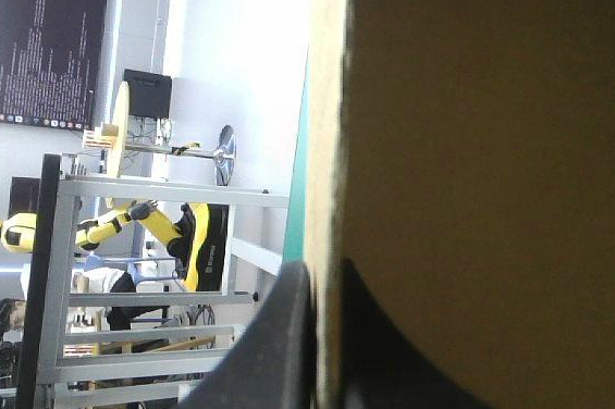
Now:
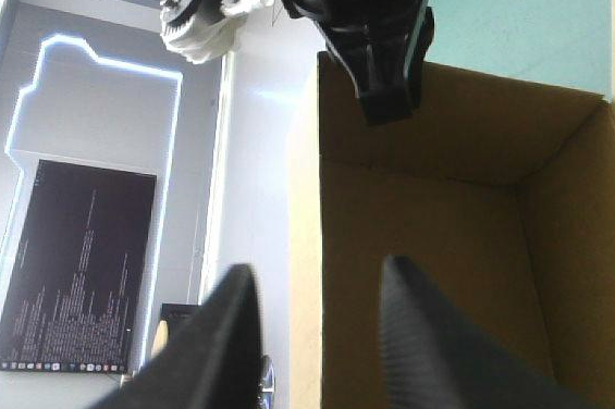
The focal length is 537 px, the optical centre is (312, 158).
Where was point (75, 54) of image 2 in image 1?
out of view
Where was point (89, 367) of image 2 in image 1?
[53, 122]
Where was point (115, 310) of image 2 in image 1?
[76, 71]
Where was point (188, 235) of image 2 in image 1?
[151, 1]
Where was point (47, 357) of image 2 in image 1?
[9, 109]
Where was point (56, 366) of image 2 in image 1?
[19, 118]
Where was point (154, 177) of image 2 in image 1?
out of view
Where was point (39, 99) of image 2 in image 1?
out of view
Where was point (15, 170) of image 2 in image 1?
out of view
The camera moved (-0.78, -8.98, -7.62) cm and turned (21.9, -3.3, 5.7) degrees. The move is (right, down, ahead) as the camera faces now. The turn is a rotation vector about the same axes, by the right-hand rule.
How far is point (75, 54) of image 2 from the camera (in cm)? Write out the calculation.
Match in image 1: out of view, so can't triangulate
Depth ≈ 549.5 cm
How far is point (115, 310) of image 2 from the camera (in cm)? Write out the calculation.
Match in image 1: (76, 71)
Lens distortion: small
Corrected for the turn = (76, 71) rotated by (-21.9, 3.3, -5.7) degrees = (111, 301)
Disparity in y = 301 - 310 = -9 px, too small to triangulate
Depth ≈ 509.1 cm
